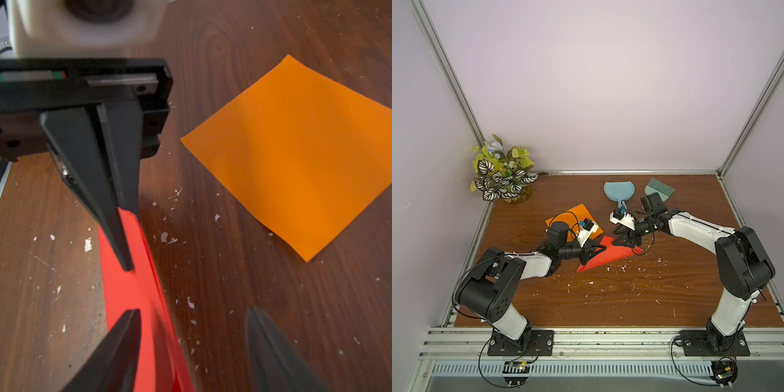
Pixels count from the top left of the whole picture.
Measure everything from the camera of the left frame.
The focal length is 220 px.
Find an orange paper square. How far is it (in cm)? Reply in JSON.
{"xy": [308, 152], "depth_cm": 24.1}
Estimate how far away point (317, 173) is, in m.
0.23
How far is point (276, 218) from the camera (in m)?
0.21
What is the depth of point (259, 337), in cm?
7.6
